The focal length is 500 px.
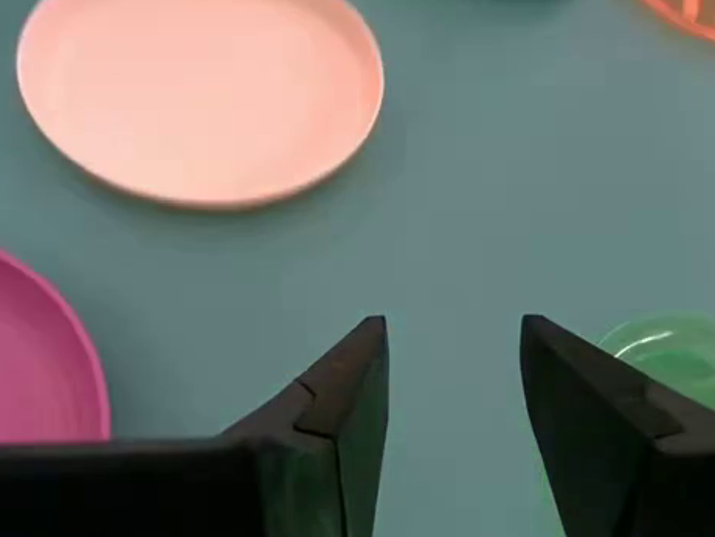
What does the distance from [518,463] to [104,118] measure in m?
0.276

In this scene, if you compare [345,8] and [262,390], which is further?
[345,8]

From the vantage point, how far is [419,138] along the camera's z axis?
30.4 cm

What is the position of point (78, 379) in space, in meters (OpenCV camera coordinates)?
(-0.114, 0.046, 0.217)

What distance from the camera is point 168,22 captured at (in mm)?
317

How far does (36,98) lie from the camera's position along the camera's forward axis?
273mm

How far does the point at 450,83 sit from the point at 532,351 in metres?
0.274

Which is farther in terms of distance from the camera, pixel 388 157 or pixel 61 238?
pixel 388 157

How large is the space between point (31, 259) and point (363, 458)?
9.07 inches

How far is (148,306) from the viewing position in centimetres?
24.2

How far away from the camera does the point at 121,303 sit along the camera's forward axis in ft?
0.790

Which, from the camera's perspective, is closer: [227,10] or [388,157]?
[388,157]

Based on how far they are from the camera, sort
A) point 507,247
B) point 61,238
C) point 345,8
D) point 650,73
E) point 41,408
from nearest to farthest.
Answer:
point 41,408
point 61,238
point 507,247
point 345,8
point 650,73

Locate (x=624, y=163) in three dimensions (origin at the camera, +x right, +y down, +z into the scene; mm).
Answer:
(177, -70, 318)

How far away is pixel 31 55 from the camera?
0.283 meters

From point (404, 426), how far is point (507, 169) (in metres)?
0.167

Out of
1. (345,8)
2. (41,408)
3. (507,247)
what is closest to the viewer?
(41,408)

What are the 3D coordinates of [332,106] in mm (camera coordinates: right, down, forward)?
(-14, -98, 305)

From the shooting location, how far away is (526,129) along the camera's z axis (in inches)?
12.56

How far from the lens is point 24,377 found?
220mm

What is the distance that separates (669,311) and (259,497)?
303 millimetres

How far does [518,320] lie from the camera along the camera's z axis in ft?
0.856

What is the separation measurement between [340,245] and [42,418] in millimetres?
149
